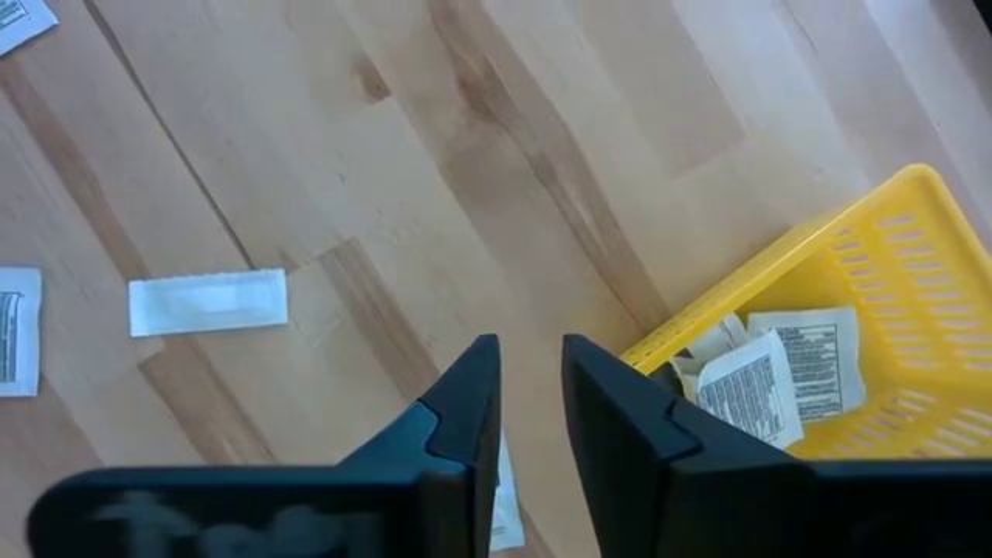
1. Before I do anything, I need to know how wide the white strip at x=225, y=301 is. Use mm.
22 millimetres
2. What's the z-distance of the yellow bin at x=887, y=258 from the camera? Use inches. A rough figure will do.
8 inches
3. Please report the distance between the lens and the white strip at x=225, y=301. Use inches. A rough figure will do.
8 inches
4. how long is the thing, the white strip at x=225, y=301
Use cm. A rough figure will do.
6 centimetres
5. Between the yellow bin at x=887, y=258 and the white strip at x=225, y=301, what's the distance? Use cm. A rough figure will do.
27 centimetres
